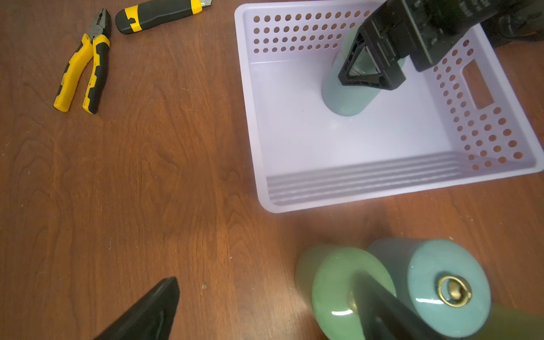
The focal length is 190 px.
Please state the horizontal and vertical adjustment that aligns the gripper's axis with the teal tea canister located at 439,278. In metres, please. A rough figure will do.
0.16 metres to the right, 0.07 metres down
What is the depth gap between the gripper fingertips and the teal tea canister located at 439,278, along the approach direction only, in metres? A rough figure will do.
~0.05 metres
